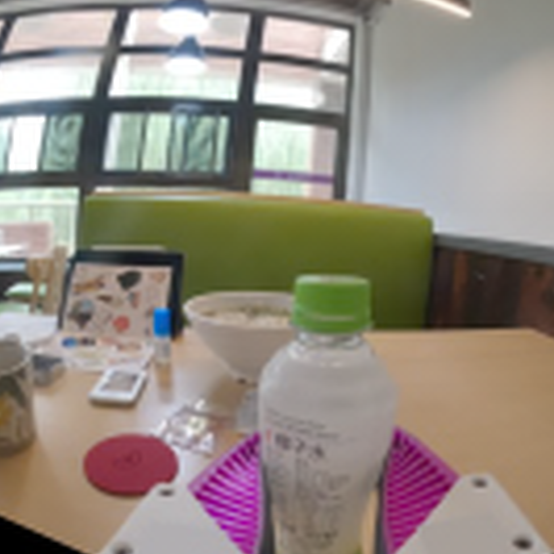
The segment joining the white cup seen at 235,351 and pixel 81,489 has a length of twenty-five centimetres.
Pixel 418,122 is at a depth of one hundred ninety-six centimetres.
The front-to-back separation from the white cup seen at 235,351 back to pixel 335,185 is two hundred eighty-one centimetres.
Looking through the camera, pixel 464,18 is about one hundred thirty-six centimetres away.
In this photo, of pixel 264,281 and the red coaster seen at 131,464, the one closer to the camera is the red coaster seen at 131,464.
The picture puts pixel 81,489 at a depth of twenty-three centimetres.
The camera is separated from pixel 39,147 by two hundred fifty-three centimetres.
